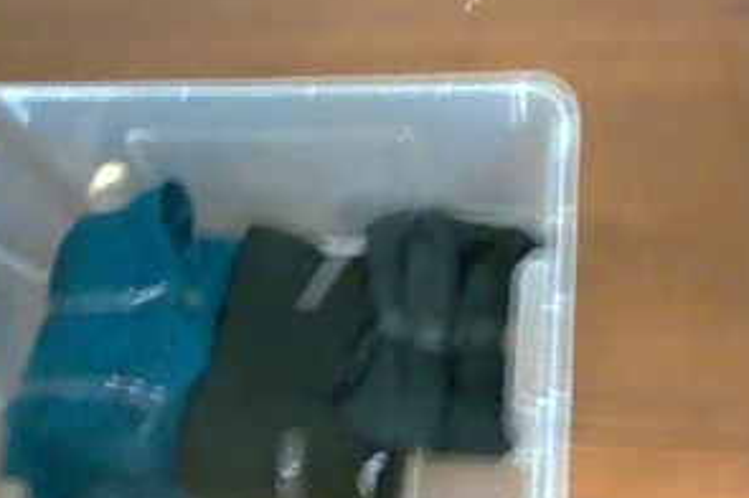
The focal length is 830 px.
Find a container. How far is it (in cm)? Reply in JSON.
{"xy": [298, 153], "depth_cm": 54.4}
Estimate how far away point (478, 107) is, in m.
0.484
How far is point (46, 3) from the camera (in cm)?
73.9
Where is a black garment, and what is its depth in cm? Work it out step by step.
Position in the image: (422, 390)
Edge pixels: (422, 446), (451, 216)
Size in the image = sqrt((451 - 422)^2 + (446 - 216)^2) = 232 px
Actual size ≈ 15.0 cm
Distance from the camera = focal length * actual size / size in the image = 830 * 15.0 / 232 = 53.7 cm
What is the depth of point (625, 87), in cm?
62.1
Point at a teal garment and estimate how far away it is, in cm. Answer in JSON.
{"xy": [95, 415], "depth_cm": 51.1}
